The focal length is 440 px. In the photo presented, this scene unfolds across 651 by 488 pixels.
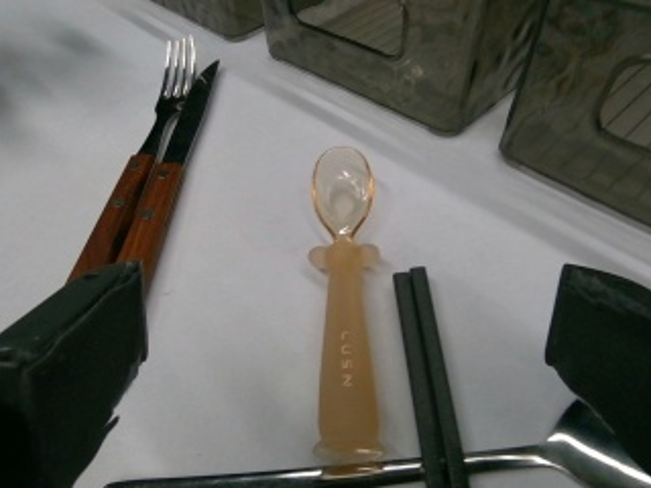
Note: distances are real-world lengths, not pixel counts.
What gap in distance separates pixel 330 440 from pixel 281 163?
0.140 meters

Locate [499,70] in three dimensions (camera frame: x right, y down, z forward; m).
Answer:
(0.086, -0.086, 0.223)

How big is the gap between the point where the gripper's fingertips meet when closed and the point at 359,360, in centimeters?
3.9

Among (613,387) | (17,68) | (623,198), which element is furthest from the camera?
(17,68)

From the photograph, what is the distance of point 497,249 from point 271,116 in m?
0.143

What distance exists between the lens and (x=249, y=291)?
175mm

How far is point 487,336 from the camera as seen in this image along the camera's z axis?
15.7 centimetres

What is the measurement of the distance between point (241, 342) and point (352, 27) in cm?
23.7

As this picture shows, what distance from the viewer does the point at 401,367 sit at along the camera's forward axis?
151mm

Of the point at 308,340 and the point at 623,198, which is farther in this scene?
the point at 623,198

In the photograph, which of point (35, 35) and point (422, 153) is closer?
point (422, 153)

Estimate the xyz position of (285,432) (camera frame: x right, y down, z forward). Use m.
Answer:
(-0.013, 0.060, 0.139)

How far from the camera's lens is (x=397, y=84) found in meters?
0.229

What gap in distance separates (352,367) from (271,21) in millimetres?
228

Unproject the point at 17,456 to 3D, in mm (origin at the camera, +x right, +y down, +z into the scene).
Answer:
(-39, 27, 54)

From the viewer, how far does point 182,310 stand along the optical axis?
0.561 feet

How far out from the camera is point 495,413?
140 millimetres

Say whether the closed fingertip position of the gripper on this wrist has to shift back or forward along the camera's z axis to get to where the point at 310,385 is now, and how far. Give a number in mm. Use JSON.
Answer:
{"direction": "forward", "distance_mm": 36}

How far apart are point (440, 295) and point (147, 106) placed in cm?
21.2

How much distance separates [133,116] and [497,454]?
25.5 centimetres

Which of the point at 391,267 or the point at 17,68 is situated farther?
the point at 17,68

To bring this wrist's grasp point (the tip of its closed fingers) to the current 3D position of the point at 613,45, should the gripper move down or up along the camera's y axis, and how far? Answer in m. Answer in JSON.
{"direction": "up", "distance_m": 0.073}

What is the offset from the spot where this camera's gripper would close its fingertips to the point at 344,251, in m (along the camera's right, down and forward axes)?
(0.005, -0.004, 0.059)

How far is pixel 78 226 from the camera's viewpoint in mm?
205

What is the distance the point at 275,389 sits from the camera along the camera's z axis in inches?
5.83

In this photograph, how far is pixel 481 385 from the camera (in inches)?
5.75

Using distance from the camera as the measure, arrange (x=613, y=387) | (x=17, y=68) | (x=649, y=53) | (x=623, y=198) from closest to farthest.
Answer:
(x=613, y=387) < (x=649, y=53) < (x=623, y=198) < (x=17, y=68)
